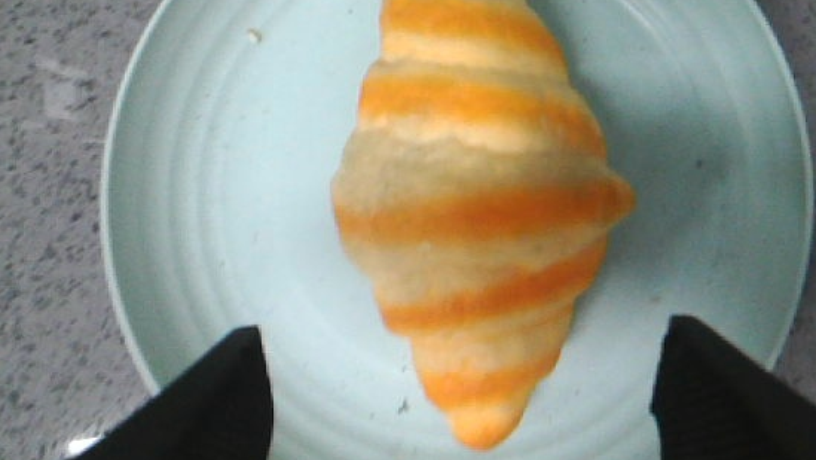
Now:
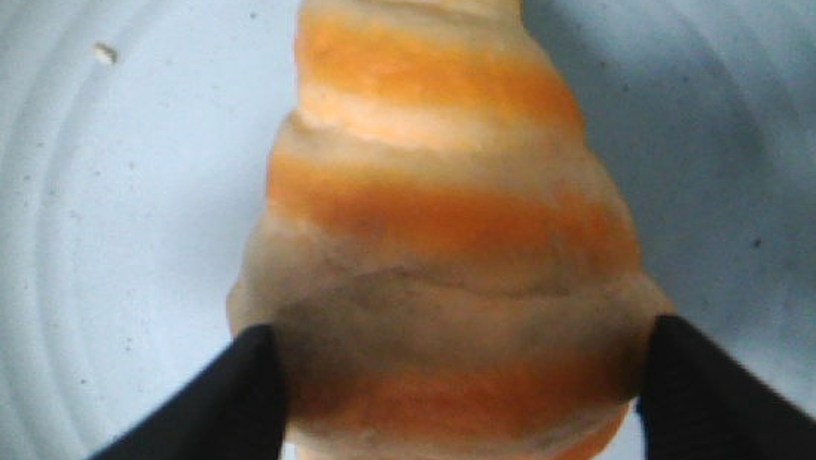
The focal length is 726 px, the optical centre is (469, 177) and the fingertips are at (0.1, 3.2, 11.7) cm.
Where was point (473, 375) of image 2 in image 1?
[489, 196]
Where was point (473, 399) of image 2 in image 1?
[489, 212]
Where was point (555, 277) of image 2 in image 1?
[543, 143]
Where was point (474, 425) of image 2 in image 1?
[490, 230]
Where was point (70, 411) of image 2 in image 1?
[213, 285]
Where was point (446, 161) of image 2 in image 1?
[473, 70]
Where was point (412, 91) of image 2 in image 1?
[453, 29]
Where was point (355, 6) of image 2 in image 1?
out of view
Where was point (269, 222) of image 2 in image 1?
[361, 124]
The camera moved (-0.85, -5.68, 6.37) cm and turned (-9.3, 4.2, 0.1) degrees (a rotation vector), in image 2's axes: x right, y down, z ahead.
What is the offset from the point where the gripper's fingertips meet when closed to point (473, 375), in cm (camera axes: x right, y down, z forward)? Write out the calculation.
Match in image 1: (489, 196)
Lens distortion: small
Corrected for the turn = (489, 196) rotated by (9.3, -4.2, -0.1) degrees = (436, 77)
Shift in y = 77 − 375 = -298 px
Pixels from centre = 77 − 177 = -100 px
Depth = (focal length × move down − pixels from centre × move ahead) / shift = (726 × (-5.68) − (-100) × 6.37) / (-298) = (-4123.68 − (-637)) / (-298) = -3486.68 / (-298) = 11.7 cm
Right of the camera = (x − centre x) × depth / focal length = (473 − 469) × 11.7 / 726 = 0.1 cm
Down from the camera = (y − centre y) × depth / focal length = (375 − 177) × 11.7 / 726 = 3.2 cm
From the fingertips = (right, down, depth) − fingertips = (0.1, 3.2, 11.7) − (0.1, 3.2, 11.7) = (0.0, 0.0, 0.0) cm
Would closing now pinch that exact spot? yes
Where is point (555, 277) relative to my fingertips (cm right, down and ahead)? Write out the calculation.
Match in image 1: (543, 143)
Lens distortion: small
Corrected for the turn = (543, 143) rotated by (9.3, -4.2, -0.1) degrees = (490, 23)
Shift in y = 23 − 277 = -254 px
Pixels from centre = 23 − 177 = -154 px
Depth = (focal length × move down − pixels from centre × move ahead) / shift = (726 × (-5.68) − (-154) × 6.37) / (-254) = (-4123.68 − (-980.98)) / (-254) = -3142.7 / (-254) = 12.4 cm
Right of the camera = (x − centre x) × depth / focal length = (555 − 469) × 12.4 / 726 = 1.5 cm
Down from the camera = (y − centre y) × depth / focal length = (277 − 177) × 12.4 / 726 = 1.7 cm
From the fingertips = (right, down, depth) − fingertips = (1.5, 1.7, 12.4) − (0.1, 3.2, 11.7) = (1.4, -1.5, 0.7) cm
Would closing now pinch that exact spot? maybe
